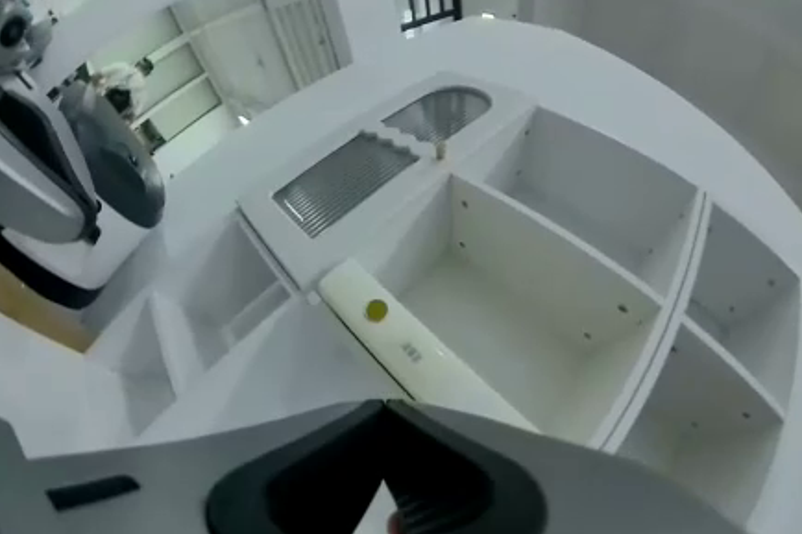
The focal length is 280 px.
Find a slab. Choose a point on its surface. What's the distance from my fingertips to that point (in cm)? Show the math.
Where the fingertips would meet: at (364, 397), depth ≈ 10.7 cm
Slab: at (394, 339), depth ≈ 30.0 cm
Forward = object depth - fingertip depth = 30.0 - 10.7 = 19.3 cm
Right of the fingertips ≈ 2.1 cm
Down from the fingertips ≈ 2.6 cm
Distance = √(forward² + right² + down²) = √(19.3² + 2.1² + 2.6²) = 19.6 cm
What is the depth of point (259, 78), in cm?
318.8
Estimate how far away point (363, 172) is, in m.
0.494
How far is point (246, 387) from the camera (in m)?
0.418
